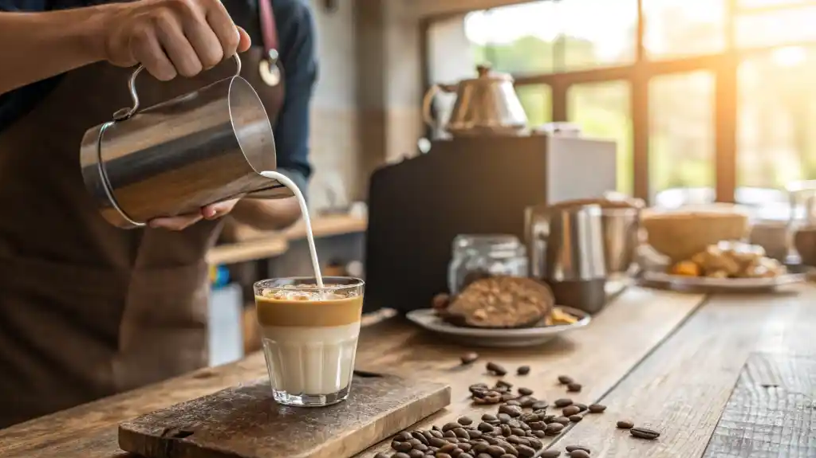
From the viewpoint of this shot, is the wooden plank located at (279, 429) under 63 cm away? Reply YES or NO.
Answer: NO
